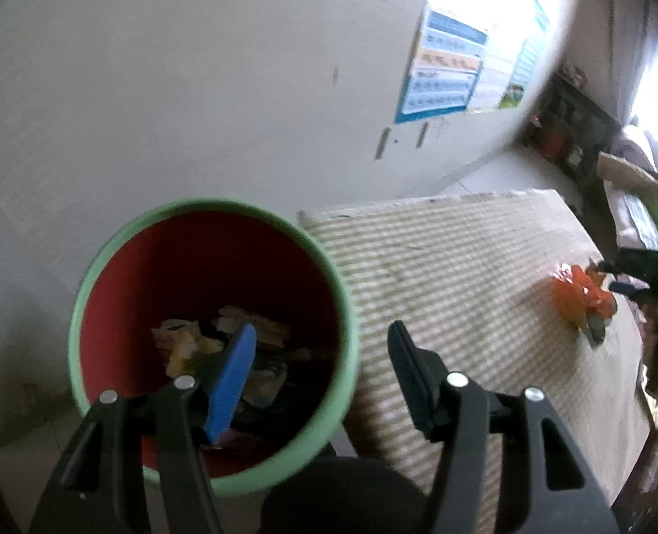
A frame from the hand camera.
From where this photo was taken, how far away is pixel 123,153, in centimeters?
roughly 25 cm

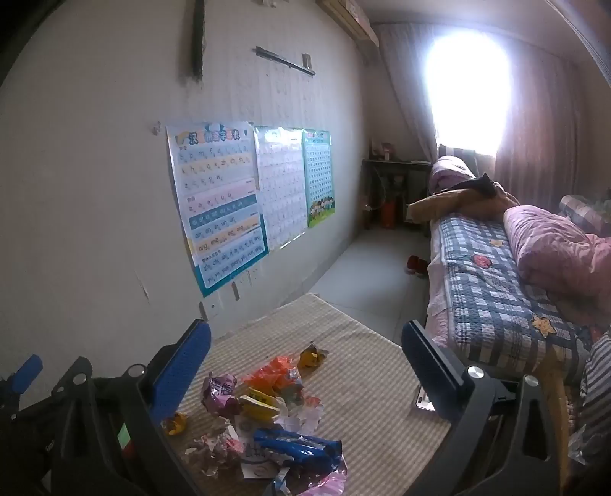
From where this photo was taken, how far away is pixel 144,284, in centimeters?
roughly 57 cm

